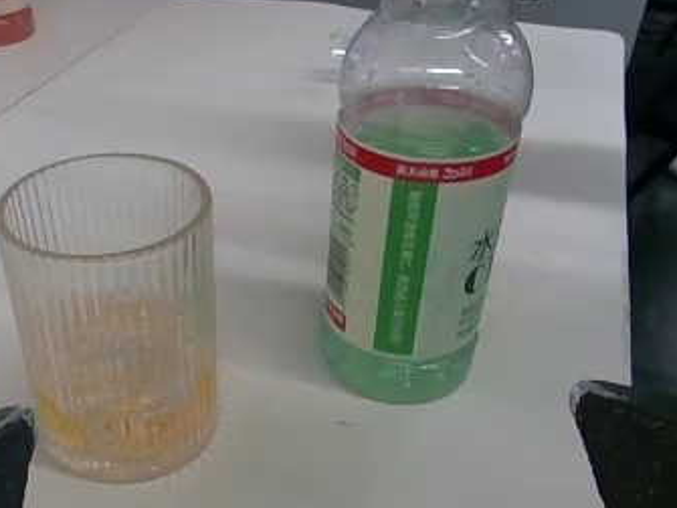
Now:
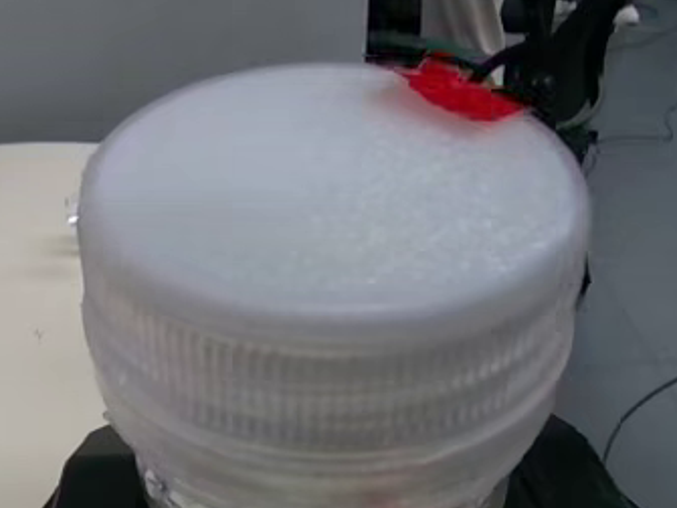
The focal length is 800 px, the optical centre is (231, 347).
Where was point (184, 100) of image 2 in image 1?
out of view
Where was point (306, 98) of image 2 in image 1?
out of view
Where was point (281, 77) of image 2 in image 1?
out of view
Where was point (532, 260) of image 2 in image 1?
out of view
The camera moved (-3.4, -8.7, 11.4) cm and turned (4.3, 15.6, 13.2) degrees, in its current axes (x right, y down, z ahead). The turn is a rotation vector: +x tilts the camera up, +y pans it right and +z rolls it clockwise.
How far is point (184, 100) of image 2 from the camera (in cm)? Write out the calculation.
Match in image 1: out of view, so can't triangulate
Estimated depth ≈ 6.7 cm
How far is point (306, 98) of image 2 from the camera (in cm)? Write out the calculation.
Match in image 1: out of view, so can't triangulate
Estimated depth ≈ 6.7 cm
